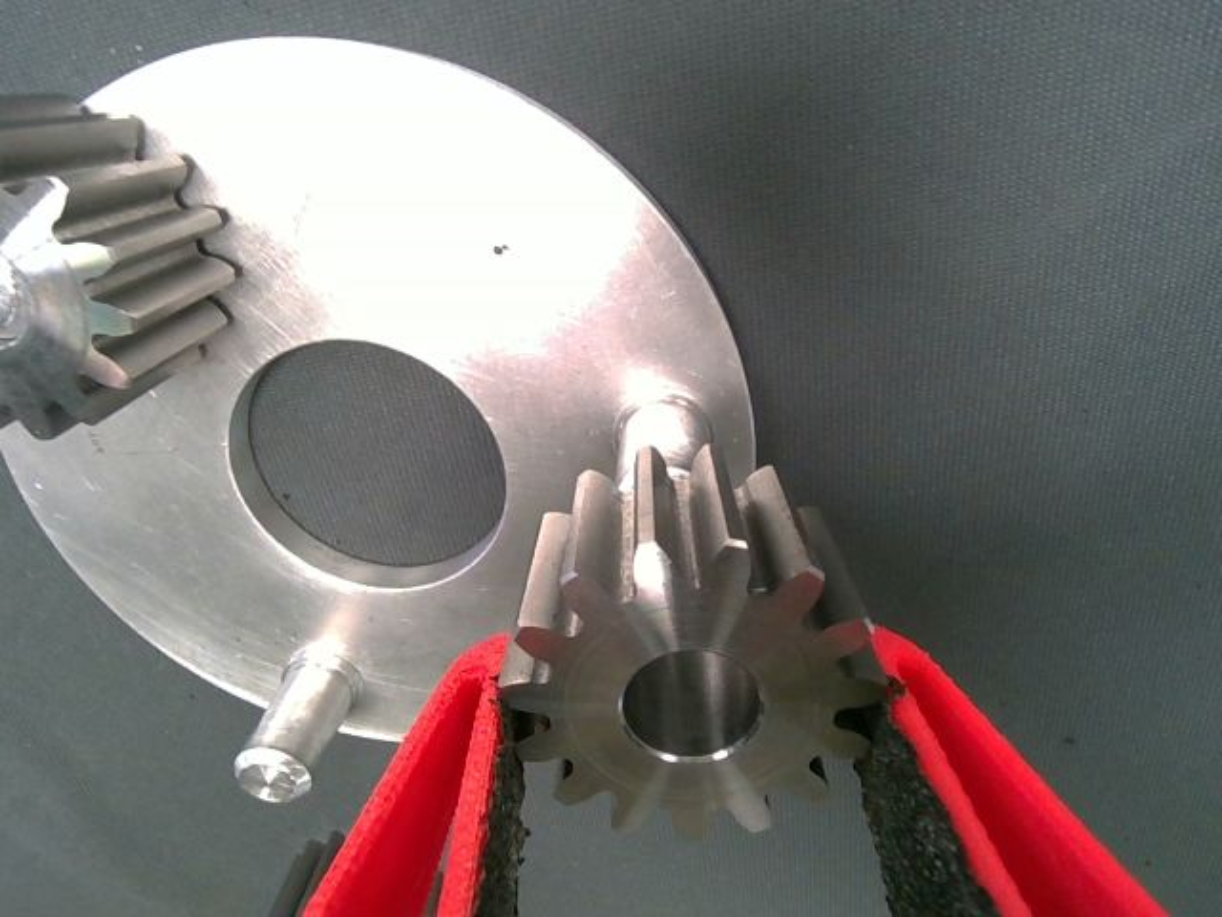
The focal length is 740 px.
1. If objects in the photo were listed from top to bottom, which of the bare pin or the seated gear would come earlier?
The seated gear
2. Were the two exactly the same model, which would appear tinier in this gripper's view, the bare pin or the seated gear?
The bare pin
